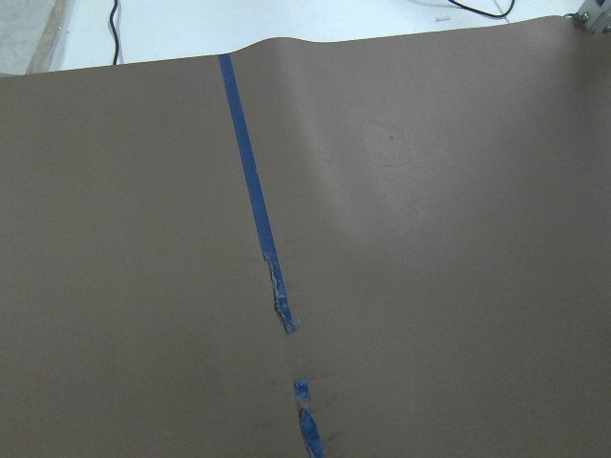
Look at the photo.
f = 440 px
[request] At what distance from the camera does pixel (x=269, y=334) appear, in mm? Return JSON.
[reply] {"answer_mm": 290}
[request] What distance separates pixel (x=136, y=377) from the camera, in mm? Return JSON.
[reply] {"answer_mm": 271}
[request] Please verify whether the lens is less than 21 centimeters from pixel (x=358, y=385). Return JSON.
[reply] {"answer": false}
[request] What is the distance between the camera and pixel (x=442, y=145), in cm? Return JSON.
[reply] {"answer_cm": 37.2}
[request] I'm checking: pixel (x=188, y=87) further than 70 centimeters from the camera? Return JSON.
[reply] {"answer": false}
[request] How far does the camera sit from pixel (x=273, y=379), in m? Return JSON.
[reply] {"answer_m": 0.278}
